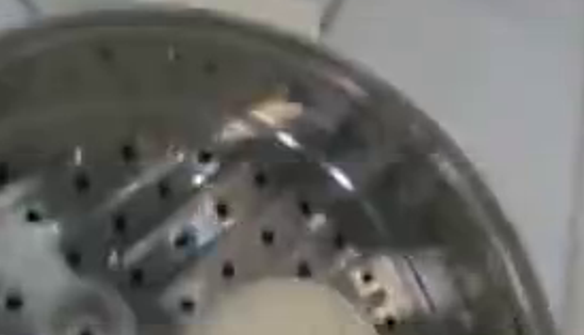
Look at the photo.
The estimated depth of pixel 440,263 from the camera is 12 inches.
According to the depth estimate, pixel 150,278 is 11 inches from the camera.
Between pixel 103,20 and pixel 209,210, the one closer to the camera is pixel 103,20.
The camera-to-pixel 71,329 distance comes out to 11 inches.
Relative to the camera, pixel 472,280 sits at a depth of 12 inches.
